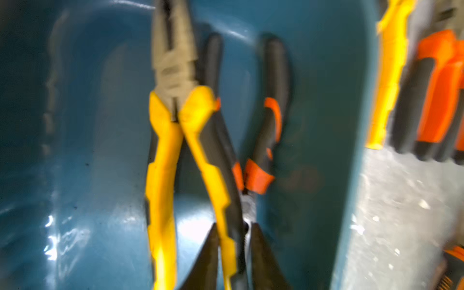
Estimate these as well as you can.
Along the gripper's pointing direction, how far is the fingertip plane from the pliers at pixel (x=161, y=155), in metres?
0.011 metres
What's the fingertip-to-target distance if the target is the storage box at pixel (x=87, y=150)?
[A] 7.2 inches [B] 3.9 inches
[B] 3.9 inches
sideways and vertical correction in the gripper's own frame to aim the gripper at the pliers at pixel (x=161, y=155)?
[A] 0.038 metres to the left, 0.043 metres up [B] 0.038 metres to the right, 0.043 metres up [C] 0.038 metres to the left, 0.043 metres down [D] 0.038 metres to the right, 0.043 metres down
[A] 0.038 metres to the left, 0.043 metres up
